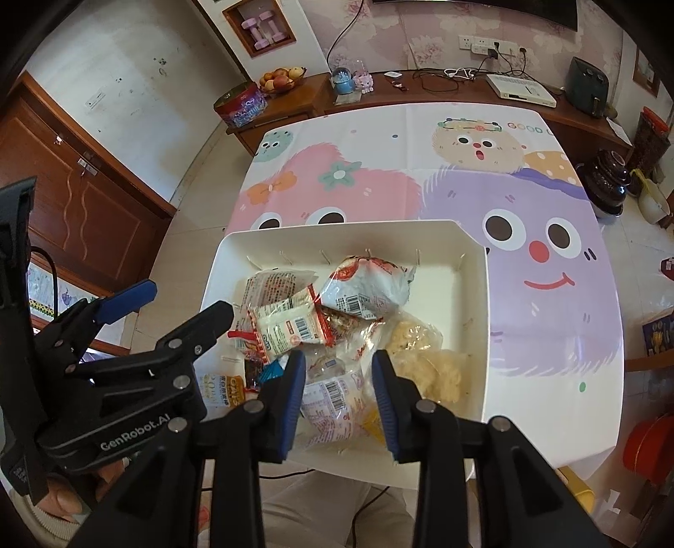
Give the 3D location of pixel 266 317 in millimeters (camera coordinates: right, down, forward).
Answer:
(-79, 30, 275)

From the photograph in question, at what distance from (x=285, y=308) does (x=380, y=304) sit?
10.5 cm

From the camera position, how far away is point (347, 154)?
42.6cm

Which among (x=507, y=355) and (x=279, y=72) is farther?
(x=279, y=72)

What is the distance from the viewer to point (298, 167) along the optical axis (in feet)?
1.49

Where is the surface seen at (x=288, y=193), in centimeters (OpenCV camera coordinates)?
(-9.0, -17.4, 43.4)

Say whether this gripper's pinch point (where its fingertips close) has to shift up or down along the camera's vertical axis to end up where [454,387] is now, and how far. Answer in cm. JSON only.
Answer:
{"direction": "down", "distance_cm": 5.4}

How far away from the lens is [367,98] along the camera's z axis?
979 mm

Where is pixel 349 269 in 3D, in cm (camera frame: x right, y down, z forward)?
(1.2, -2.2, 26.9)

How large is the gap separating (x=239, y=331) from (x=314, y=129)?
1.487 feet

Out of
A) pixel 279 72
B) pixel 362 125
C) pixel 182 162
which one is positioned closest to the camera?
pixel 362 125

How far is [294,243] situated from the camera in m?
0.32

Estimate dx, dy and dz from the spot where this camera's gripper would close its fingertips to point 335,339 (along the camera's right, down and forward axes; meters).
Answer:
(-0.004, 0.019, 0.155)

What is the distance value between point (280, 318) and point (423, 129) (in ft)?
1.37

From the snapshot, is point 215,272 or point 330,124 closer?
point 215,272

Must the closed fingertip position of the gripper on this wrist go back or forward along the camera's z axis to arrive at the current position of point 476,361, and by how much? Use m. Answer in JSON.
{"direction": "forward", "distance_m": 0.074}

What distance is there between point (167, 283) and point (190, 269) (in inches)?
9.90

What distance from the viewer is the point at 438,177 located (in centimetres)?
35.0

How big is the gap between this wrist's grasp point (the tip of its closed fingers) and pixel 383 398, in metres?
0.04

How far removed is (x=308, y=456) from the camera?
8.56 inches

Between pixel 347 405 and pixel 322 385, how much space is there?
0.03m

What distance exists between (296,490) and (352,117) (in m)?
0.76

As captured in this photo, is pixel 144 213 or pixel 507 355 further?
pixel 144 213

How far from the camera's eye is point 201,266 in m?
1.42

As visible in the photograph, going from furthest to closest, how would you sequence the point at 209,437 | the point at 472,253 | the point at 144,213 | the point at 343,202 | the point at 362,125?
the point at 144,213
the point at 362,125
the point at 343,202
the point at 472,253
the point at 209,437

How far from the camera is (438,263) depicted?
0.971 ft

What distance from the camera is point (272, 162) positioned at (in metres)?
0.49
